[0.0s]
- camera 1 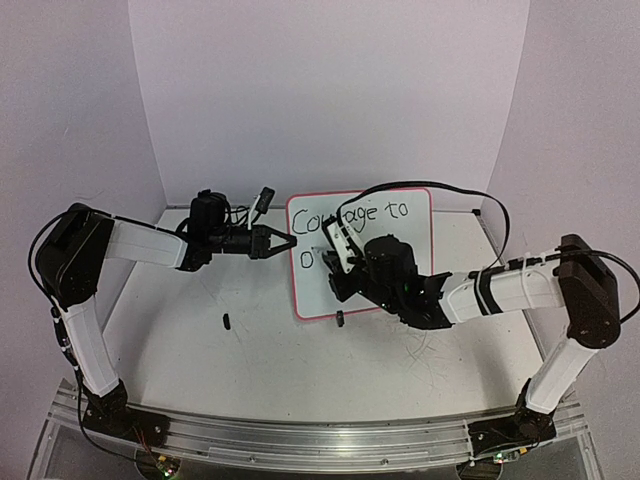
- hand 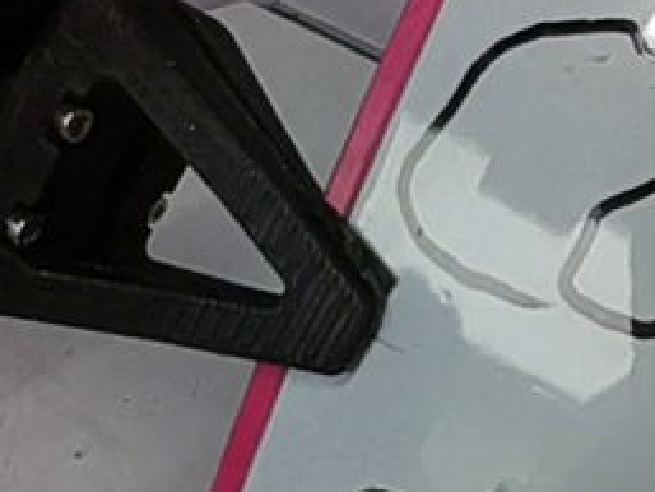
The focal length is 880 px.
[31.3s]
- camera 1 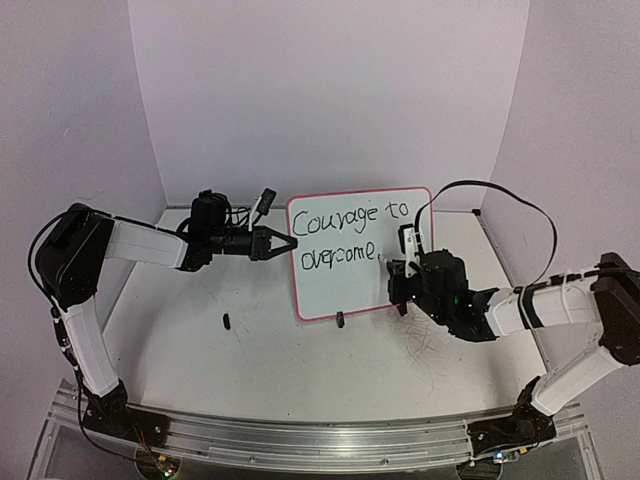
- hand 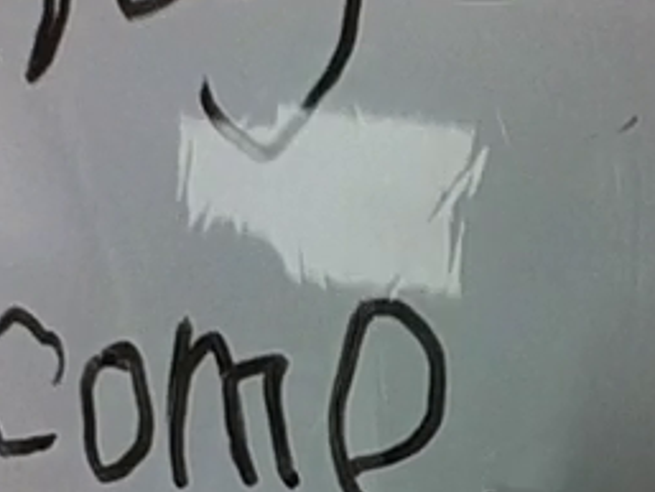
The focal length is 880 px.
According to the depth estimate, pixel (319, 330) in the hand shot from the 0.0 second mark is 151 mm from the camera.
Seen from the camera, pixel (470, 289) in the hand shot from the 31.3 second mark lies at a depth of 140 mm.
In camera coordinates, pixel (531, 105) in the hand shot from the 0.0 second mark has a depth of 146 mm.
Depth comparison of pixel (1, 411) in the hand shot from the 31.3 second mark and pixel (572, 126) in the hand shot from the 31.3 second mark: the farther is pixel (1, 411) in the hand shot from the 31.3 second mark.
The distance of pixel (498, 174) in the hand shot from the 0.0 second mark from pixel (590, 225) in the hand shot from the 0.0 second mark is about 18 mm.
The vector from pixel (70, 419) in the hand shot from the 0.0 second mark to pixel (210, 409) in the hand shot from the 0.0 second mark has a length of 63 mm.
